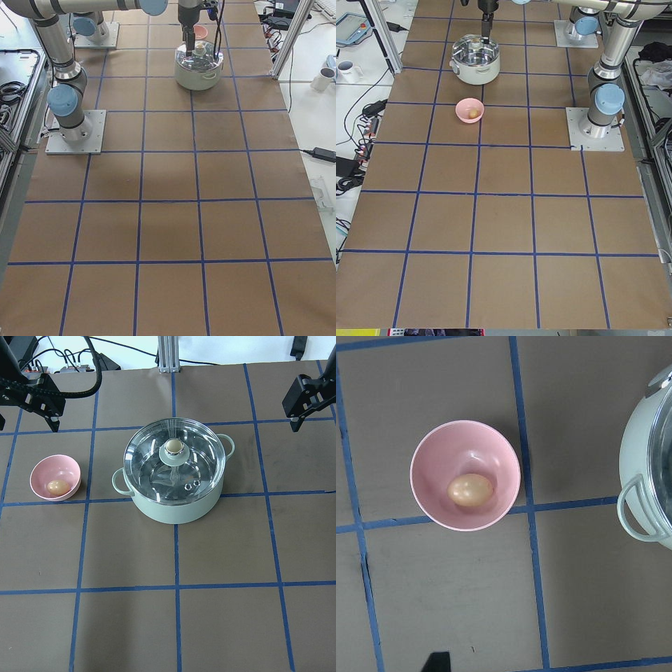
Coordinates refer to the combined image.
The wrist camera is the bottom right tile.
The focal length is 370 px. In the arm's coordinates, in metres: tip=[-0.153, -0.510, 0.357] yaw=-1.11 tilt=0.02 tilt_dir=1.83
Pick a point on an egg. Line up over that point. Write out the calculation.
Egg: at (470, 490)
Going straight down, the gripper lands at: (546, 542)
Gap right in the picture ~ -0.096 m
Gap up in the picture ~ 0.074 m
Picture right, in the arm's axes = (cos(yaw), sin(yaw)) = (cos(-1.11), sin(-1.11)) = (0.445, -0.896)
Picture up, in the arm's axes = (-sin(yaw), cos(yaw)) = (0.896, 0.445)
Move = gap right * picture right + gap up * picture up = -0.096 * (0.445, -0.896) + 0.074 * (0.896, 0.445) = (0.024, 0.119) m
Goal = tip + move = (-0.153, -0.510) + (0.024, 0.119) = (-0.129, -0.391) m
Length of the move = sqrt(0.024**2 + 0.119**2) = 0.121 m
Lined up to begin with (within 0.02 m)? 0.121 >= 0.02, so no
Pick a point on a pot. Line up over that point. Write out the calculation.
Pot: at (636, 470)
Going straight down, the gripper lands at: (546, 542)
Gap right in the picture ~ 0.096 m
Gap up in the picture ~ 0.093 m
Picture right, in the arm's axes = (cos(yaw), sin(yaw)) = (cos(-1.11), sin(-1.11)) = (0.445, -0.896)
Picture up, in the arm's axes = (-sin(yaw), cos(yaw)) = (0.896, 0.445)
Move = gap right * picture right + gap up * picture up = 0.096 * (0.445, -0.896) + 0.093 * (0.896, 0.445) = (0.126, -0.045) m
Goal = tip + move = (-0.153, -0.510) + (0.126, -0.045) = (-0.027, -0.555) m
Length of the move = sqrt(0.126**2 + (-0.045)**2) = 0.134 m
Lined up to begin with (within 0.02 m)? 0.134 >= 0.02, so no
